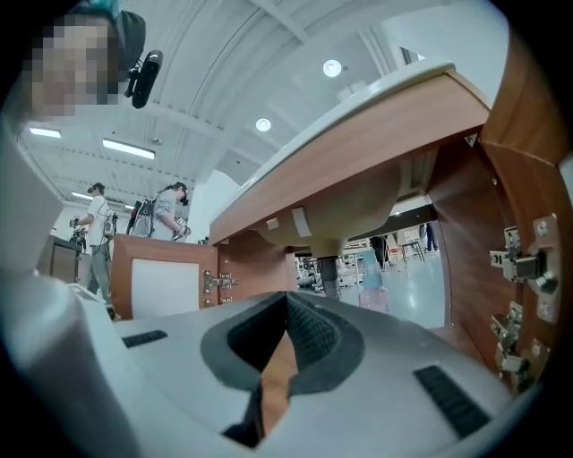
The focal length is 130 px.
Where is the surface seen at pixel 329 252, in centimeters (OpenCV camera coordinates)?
(9.4, 5.8, 28.4)

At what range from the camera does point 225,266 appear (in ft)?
1.27

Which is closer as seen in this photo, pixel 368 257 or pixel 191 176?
pixel 368 257

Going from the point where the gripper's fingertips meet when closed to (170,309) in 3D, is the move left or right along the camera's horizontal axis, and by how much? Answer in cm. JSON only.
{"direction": "left", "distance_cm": 27.4}

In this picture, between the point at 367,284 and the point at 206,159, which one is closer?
the point at 367,284

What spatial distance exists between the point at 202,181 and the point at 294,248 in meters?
3.24

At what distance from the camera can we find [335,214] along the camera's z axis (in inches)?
8.82

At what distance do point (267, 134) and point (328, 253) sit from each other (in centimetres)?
609.5

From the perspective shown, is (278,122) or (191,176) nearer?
(191,176)

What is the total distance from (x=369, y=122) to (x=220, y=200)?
13.080 feet

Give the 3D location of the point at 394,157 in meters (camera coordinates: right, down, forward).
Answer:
(0.088, -0.055, 0.085)

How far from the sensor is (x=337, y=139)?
12.4 cm

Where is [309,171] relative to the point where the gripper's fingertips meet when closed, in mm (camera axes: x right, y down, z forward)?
(34, -115, 39)

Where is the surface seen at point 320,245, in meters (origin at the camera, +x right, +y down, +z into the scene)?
(0.076, 0.042, 0.287)

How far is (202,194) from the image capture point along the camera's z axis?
10.070ft

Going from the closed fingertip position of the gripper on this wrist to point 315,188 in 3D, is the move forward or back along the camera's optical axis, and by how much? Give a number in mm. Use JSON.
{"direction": "forward", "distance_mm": 30}

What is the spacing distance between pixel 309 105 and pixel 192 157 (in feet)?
13.80

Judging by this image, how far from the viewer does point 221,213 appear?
33.5 cm

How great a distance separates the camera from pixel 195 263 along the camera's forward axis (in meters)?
0.31

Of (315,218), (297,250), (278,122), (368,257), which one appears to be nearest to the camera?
(368,257)

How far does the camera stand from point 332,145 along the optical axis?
0.13m

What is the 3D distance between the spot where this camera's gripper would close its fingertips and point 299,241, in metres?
0.20

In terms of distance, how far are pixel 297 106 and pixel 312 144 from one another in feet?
18.21

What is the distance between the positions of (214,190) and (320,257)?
12.735ft

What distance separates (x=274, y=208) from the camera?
18.0cm

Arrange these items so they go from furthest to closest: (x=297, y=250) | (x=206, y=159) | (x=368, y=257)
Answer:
(x=206, y=159) > (x=297, y=250) > (x=368, y=257)

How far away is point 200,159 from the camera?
2481mm
